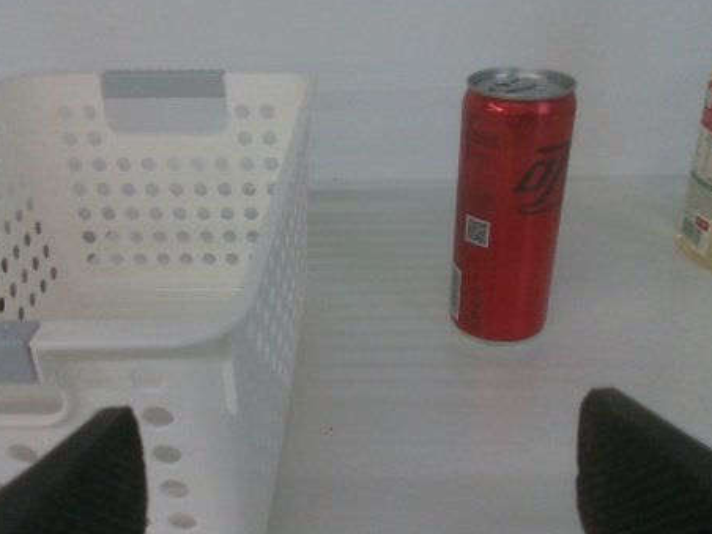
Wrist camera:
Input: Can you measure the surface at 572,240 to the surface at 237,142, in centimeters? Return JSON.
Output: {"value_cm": 27.2}
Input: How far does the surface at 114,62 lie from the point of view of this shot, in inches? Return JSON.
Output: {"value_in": 22.5}
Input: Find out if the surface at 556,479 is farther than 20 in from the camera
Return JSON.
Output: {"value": false}
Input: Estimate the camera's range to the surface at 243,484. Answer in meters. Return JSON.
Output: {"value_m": 0.247}
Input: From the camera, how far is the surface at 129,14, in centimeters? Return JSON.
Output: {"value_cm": 55.3}
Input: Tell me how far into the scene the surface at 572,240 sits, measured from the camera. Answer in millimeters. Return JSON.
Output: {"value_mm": 549}
